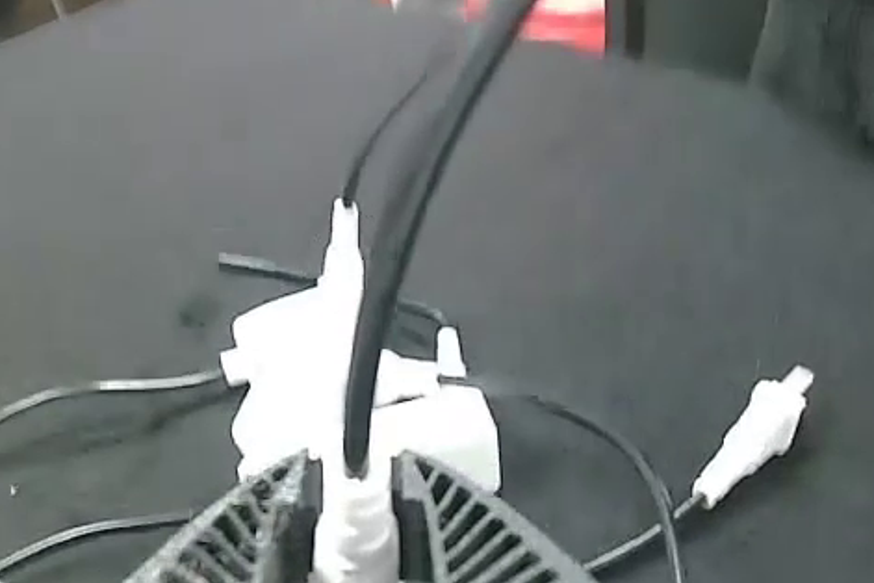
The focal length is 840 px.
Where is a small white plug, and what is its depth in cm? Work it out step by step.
Position in the image: (763, 433)
Edges: (734, 423), (782, 454)
Apparent span = √((782 - 734)² + (454 - 423)²) = 57 px
True span ≈ 1.7 cm
Depth = focal length · true span / apparent span = 840 · 1.7 / 57 = 25.1 cm
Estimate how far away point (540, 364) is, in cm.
30.0
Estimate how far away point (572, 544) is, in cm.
24.5
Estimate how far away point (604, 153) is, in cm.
39.5
